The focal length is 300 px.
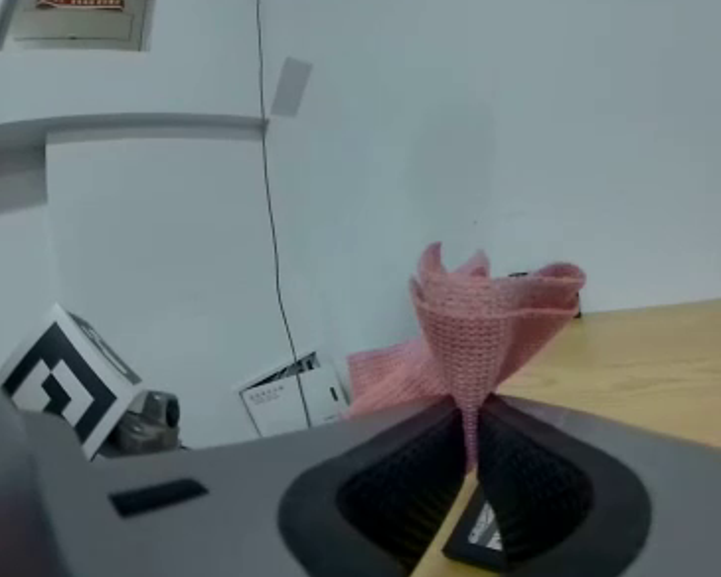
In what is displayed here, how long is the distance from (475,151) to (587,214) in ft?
0.94

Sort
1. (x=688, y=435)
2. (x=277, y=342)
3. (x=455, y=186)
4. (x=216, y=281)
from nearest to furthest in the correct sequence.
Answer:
(x=688, y=435)
(x=455, y=186)
(x=216, y=281)
(x=277, y=342)

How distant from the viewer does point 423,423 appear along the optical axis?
88 millimetres

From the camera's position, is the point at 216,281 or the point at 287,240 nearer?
the point at 216,281

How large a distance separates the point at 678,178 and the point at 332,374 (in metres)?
1.03

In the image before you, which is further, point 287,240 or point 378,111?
point 287,240

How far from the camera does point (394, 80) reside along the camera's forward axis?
2.242 ft

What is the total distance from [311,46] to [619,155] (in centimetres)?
103.7

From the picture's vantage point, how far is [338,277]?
105.1 cm

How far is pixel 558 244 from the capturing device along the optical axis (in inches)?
19.82

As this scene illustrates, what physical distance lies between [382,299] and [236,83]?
2.820ft

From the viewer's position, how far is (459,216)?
2.157ft

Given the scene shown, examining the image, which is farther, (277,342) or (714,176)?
(277,342)

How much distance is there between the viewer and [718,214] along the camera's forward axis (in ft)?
0.84

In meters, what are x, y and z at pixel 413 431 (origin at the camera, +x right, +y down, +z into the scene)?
(0.013, 0.042, 0.084)

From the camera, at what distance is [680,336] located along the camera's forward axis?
11.30 inches

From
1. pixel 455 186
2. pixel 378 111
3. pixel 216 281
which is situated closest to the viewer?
pixel 455 186

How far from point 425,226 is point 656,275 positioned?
54.4cm

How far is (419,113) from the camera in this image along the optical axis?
25.82 inches

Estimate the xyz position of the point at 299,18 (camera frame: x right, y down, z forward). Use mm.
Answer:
(-292, -916, 855)

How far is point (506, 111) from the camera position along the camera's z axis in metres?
0.50

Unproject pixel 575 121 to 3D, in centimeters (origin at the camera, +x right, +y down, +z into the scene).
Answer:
(38.6, -31.8, 40.4)

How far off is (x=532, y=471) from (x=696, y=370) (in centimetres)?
40.6
